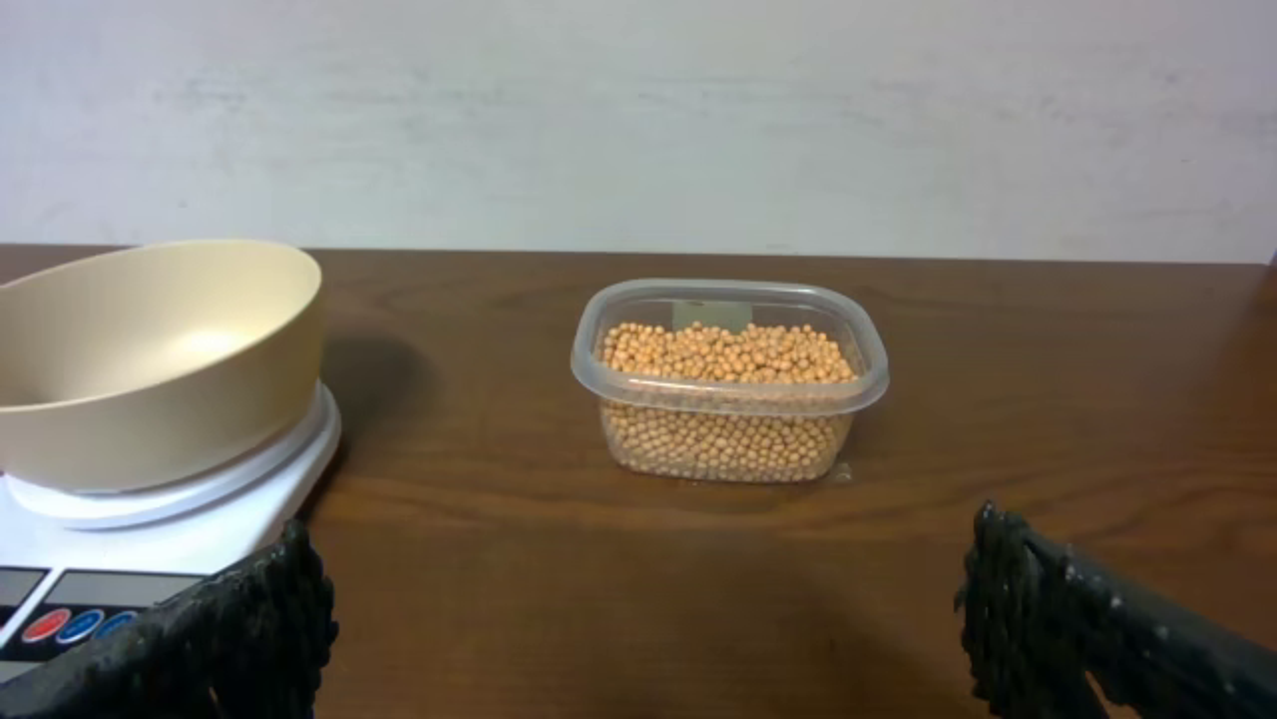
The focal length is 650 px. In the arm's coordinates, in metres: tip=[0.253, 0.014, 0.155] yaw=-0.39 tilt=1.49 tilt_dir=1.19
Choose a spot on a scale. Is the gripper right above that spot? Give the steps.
Scale: pixel (104, 552)
Spot straight below the gripper: below the picture
Error right in the picture ≈ -0.236 m
Error up in the picture ≈ 0.135 m
Picture right, in the arm's axes = (cos(yaw), sin(yaw)) = (cos(-0.39), sin(-0.39)) = (0.925, -0.380)
Picture up, in the arm's axes = (-sin(yaw), cos(yaw)) = (0.380, 0.925)
Move = error right × picture right + error up × picture up = -0.236 × (0.925, -0.380) + 0.135 × (0.380, 0.925) = (-0.167, 0.215) m
New position = tip + move = (0.253, 0.014) + (-0.167, 0.215) = (0.086, 0.229) m
Distance to move = √((-0.167)² + 0.215²) = 0.272 m
Lined up (within 0.02 m)? 0.272 ≥ 0.02, so no
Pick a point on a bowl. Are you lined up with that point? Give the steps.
Bowl: pixel (162, 336)
Spot straight below the gripper: below the picture
Error right in the picture ≈ -0.277 m
Error up in the picture ≈ 0.260 m
Picture right, in the arm's axes = (cos(yaw), sin(yaw)) = (cos(-0.39), sin(-0.39)) = (0.925, -0.380)
Picture up, in the arm's axes = (-sin(yaw), cos(yaw)) = (0.380, 0.925)
Move = error right × picture right + error up × picture up = -0.277 × (0.925, -0.380) + 0.260 × (0.380, 0.925) = (-0.157, 0.346) m
New position = tip + move = (0.253, 0.014) + (-0.157, 0.346) = (0.096, 0.360) m
Distance to move = √((-0.157)² + 0.346²) = 0.380 m
Lined up (within 0.02 m)? 0.380 ≥ 0.02, so no
